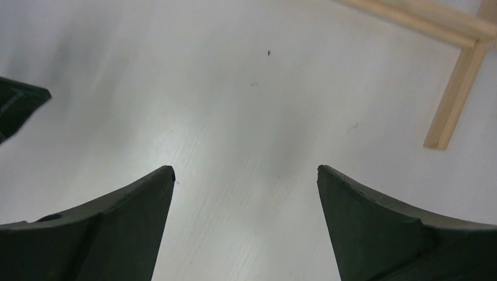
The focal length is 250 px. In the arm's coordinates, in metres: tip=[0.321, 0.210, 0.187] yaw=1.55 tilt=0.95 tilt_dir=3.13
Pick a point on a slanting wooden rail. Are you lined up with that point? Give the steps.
Slanting wooden rail: at (448, 24)
Where the gripper would land if it went straight down: (248, 162)
Error right in the picture ≈ 0.231 m
Error up in the picture ≈ 0.159 m
Picture right, in the arm's axes = (cos(yaw), sin(yaw)) = (cos(1.55), sin(1.55)) = (0.021, 1.000)
Picture up, in the arm's axes = (-sin(yaw), cos(yaw)) = (-1.000, 0.021)
Move = error right × picture right + error up × picture up = 0.231 × (0.021, 1.000) + 0.159 × (-1.000, 0.021) = (-0.154, 0.234) m
Target = tip + move = (0.321, 0.210) + (-0.154, 0.234) = (0.167, 0.444) m
Distance to move = √((-0.154)² + 0.234²) = 0.280 m
Lined up (within 0.02 m)? 0.280 ≥ 0.02, so no
